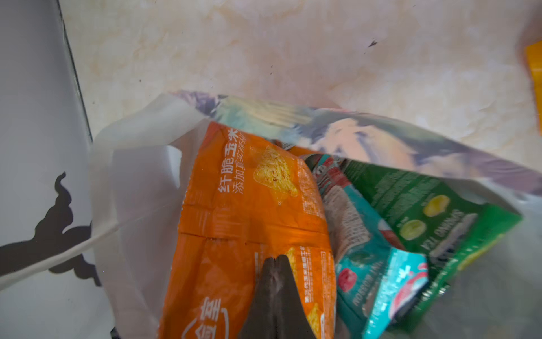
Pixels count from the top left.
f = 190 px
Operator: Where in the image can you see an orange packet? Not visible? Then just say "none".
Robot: (249, 205)
